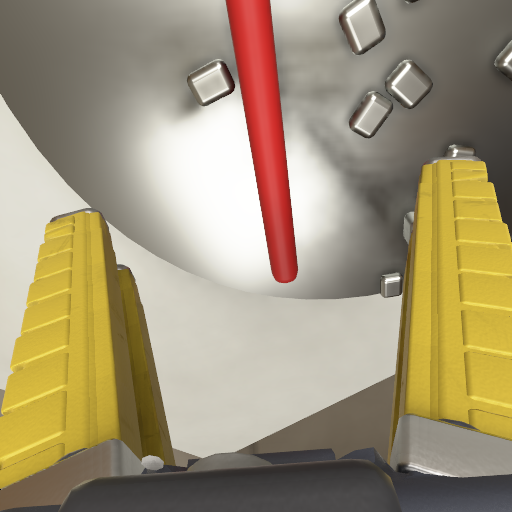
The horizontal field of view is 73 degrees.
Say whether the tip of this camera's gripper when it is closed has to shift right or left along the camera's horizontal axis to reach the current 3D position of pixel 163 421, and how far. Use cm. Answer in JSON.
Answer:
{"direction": "left", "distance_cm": 3.0}

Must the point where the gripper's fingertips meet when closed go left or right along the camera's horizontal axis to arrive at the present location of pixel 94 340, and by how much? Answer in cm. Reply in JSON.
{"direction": "left", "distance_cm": 4.1}

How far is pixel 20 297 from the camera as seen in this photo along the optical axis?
1.346 feet

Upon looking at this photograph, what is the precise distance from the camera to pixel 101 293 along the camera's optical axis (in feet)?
0.314

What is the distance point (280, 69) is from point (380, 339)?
375 millimetres

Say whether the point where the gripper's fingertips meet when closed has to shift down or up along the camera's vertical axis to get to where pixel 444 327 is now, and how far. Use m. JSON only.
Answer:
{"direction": "down", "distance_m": 0.026}

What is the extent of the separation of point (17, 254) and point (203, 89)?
0.970 ft

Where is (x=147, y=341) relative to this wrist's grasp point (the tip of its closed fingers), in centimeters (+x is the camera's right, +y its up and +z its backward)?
(-4.3, -4.4, 1.8)

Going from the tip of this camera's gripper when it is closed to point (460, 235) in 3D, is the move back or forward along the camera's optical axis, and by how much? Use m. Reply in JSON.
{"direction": "back", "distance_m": 0.057}

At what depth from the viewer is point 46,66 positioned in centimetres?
20.5

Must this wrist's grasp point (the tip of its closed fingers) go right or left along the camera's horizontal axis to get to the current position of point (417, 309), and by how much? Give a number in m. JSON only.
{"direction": "right", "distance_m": 0.033}

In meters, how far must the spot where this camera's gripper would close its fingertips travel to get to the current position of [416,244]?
0.069

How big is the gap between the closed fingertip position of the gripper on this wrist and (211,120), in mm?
114

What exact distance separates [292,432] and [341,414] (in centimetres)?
27.8

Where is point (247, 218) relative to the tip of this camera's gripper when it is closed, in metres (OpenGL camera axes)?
(-0.009, 0.018, -0.126)

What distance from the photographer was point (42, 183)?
31.8 cm

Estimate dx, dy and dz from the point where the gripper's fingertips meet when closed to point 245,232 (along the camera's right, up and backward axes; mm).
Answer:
(-11, 7, -134)

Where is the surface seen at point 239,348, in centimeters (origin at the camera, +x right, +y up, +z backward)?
(-2.3, -12.8, -47.5)

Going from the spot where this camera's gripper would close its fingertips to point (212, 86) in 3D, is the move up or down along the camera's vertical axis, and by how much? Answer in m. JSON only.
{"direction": "up", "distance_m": 0.088}

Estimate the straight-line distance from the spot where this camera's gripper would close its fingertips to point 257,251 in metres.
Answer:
0.147
